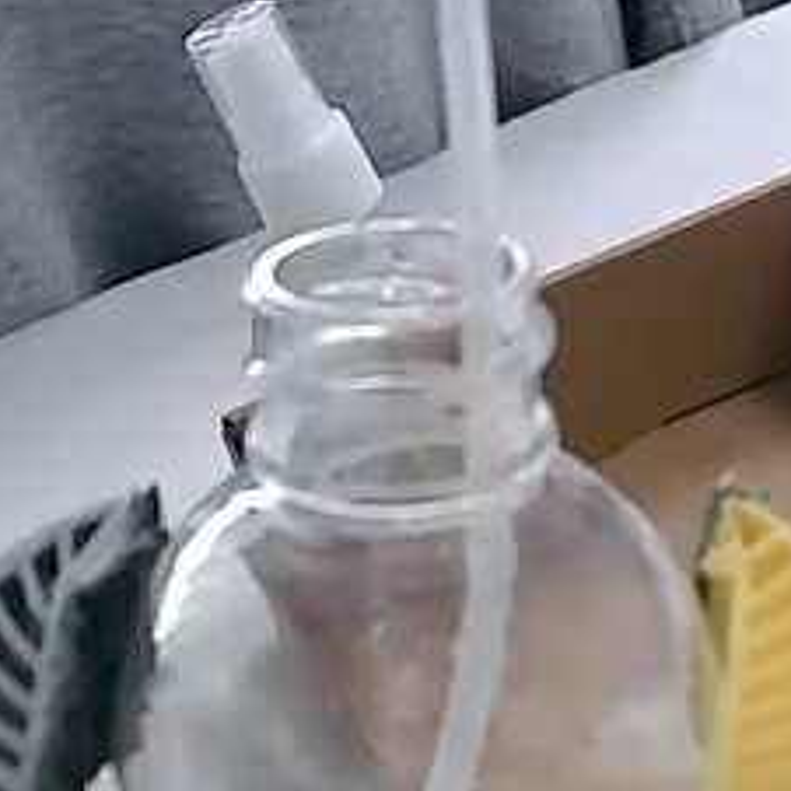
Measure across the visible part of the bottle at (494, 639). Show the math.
True size ≈ 4.6 cm
Edges: (152, 627), (691, 646)
Size in pixels = √((691 - 152)² + (646 - 627)²) = 539 px
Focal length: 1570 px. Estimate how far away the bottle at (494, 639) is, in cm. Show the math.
Depth = focal length · true size / size in pixels = 1570 · 4.6 / 539 = 13.4 cm
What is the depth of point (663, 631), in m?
0.134
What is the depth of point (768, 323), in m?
0.368
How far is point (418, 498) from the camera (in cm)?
13.0
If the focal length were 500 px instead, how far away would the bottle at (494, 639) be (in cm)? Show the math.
Depth = focal length · true size / size in pixels = 500 · 4.6 / 539 = 4.3 cm
